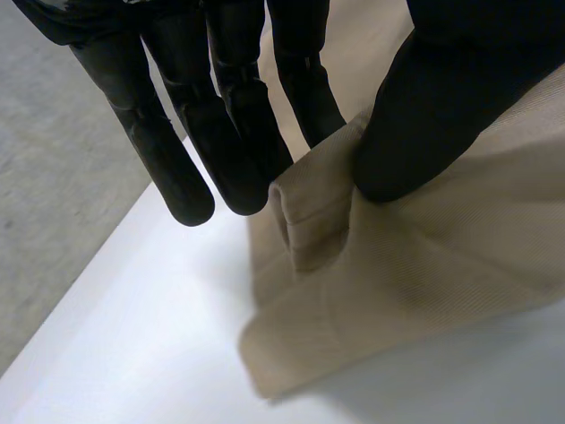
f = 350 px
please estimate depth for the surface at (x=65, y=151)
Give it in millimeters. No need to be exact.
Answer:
450
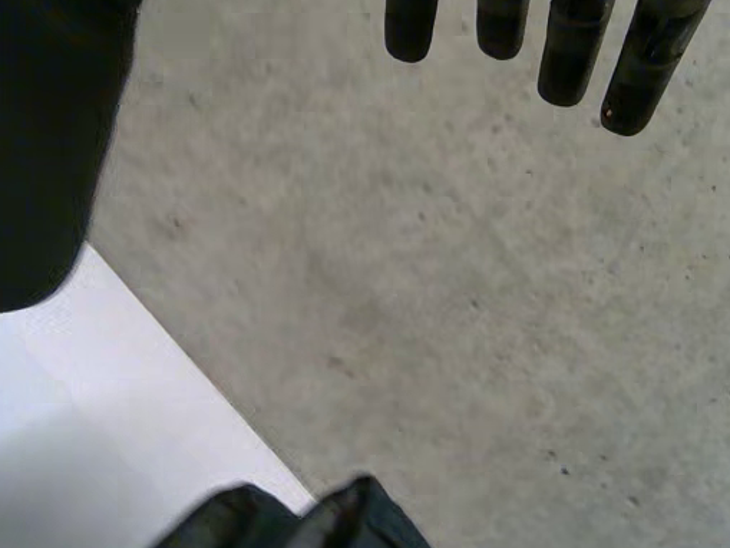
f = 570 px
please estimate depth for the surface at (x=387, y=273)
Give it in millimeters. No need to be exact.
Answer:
544
